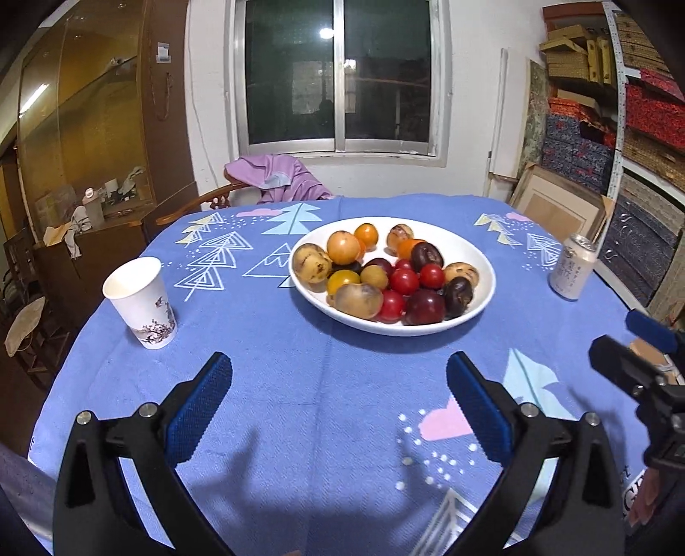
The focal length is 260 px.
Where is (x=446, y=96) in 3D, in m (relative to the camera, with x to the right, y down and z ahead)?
(0.587, -1.015, 1.085)

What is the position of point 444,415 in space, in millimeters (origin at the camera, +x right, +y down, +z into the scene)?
(87, 110, 185)

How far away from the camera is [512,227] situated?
0.477 meters

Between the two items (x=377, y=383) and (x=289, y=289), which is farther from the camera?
(x=289, y=289)

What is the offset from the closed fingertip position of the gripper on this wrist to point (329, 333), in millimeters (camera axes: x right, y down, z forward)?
(-9, 17, 133)

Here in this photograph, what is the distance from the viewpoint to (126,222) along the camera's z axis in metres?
0.768

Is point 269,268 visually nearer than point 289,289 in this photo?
No

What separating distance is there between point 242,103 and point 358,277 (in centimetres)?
141.3

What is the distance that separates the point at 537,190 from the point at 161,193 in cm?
188.3

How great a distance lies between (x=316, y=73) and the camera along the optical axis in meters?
1.085

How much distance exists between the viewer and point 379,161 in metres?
1.281

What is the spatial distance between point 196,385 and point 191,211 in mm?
1079

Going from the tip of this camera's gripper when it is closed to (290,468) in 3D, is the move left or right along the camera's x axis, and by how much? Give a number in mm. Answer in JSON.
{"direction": "left", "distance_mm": 35}

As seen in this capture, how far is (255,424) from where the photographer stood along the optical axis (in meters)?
0.180

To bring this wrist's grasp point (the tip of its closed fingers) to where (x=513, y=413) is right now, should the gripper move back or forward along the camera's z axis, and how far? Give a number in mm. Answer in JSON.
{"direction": "back", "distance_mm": 69}

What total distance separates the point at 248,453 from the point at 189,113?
149.3cm

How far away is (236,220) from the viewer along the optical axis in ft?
1.636

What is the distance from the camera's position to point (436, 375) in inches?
8.59

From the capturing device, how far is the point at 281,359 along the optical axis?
236 mm

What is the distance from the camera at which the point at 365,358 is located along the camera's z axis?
0.237m

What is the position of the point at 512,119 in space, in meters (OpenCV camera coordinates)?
(0.993, -0.932, 1.045)

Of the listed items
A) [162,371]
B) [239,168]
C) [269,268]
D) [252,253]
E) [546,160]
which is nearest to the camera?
[162,371]

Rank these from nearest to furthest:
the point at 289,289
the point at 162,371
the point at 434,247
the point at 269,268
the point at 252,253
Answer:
the point at 162,371
the point at 434,247
the point at 289,289
the point at 269,268
the point at 252,253

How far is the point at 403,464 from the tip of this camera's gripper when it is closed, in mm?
112

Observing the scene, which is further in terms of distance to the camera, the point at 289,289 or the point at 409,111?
the point at 409,111

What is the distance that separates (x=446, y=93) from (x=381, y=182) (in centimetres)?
66.5

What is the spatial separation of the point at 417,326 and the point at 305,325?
11.7 centimetres
